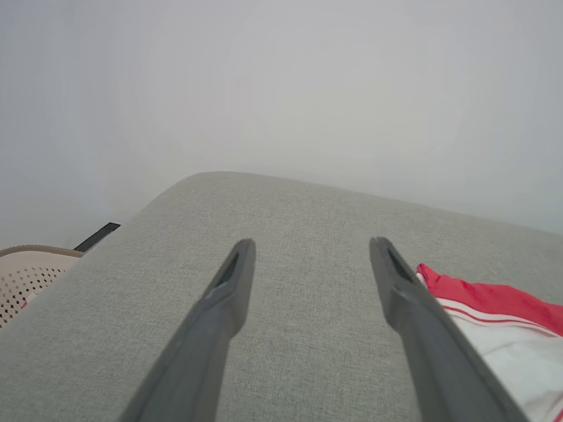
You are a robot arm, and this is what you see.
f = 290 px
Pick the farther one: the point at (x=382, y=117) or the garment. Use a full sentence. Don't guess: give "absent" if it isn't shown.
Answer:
Checking the point at (x=382, y=117) against the garment, the farther from the camera turns out to be the point at (x=382, y=117).
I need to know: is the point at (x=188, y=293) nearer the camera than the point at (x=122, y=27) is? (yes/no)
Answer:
yes
